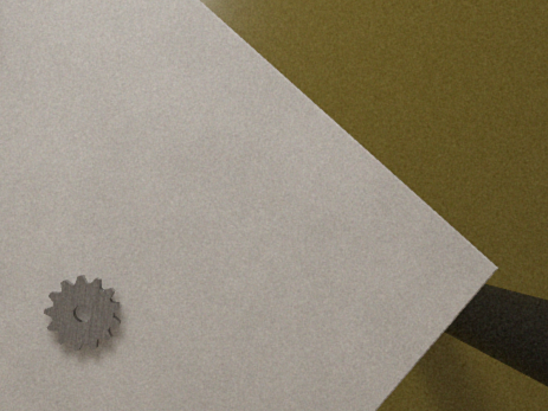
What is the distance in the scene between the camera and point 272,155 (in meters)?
0.437

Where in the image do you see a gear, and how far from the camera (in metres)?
[70, 320], 0.414 metres

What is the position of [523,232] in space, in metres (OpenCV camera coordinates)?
(0.531, 0.059, 1.185)

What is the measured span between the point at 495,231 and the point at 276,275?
87.9 centimetres

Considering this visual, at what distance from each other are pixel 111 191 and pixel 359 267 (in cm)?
20.5

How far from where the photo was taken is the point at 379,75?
45.83 inches

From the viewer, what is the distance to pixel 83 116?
1.394 ft

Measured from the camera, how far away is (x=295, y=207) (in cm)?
43.8

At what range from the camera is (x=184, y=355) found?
1.404 ft

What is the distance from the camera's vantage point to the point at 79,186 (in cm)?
42.4

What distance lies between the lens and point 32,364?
41.7 centimetres

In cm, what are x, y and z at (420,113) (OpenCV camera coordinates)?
(30.7, -19.3, 117.0)

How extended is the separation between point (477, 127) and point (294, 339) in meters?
0.894

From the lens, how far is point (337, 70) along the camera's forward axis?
45.53 inches
